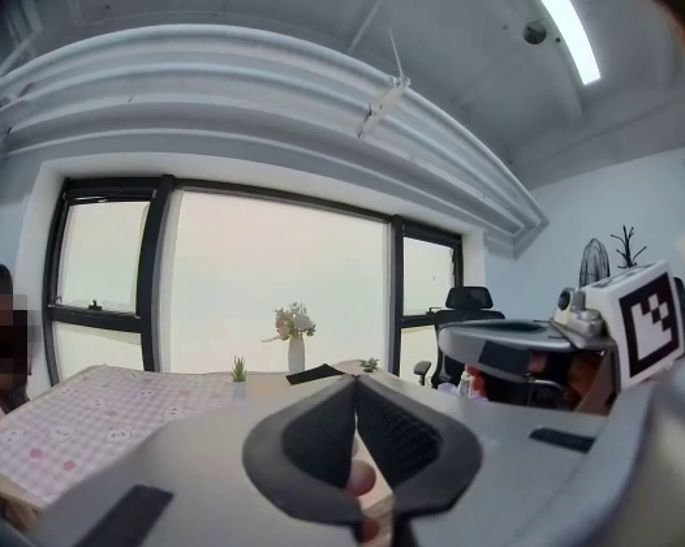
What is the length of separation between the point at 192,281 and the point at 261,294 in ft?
1.469

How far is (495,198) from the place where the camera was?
58.68 inches

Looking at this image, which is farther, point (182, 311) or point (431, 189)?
point (431, 189)

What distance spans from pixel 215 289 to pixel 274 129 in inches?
40.43

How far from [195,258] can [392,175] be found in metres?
1.433

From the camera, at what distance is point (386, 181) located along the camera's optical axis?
4.195 ft

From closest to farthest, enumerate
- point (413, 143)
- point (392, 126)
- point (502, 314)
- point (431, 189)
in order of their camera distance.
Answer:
point (392, 126), point (413, 143), point (502, 314), point (431, 189)

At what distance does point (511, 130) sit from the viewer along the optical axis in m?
1.798

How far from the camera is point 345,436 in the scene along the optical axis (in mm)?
88

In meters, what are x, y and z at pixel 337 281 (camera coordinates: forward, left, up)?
(1.446, 0.034, -0.062)

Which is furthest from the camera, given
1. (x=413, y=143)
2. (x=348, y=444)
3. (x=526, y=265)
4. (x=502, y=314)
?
(x=526, y=265)

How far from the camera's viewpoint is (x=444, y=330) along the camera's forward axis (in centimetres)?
15.5

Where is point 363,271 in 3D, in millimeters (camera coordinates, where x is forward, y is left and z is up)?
(1540, -169, 16)

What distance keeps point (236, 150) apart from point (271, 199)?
411mm

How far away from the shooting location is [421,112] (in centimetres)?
78.2

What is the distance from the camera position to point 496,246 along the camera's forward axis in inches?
75.42

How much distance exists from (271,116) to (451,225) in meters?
1.710

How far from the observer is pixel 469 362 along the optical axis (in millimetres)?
131

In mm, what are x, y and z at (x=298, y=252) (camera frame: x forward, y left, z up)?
(1351, 303, 149)

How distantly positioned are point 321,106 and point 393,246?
1.115 metres

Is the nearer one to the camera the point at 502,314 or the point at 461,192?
the point at 502,314

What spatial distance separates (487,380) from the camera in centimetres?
13.4
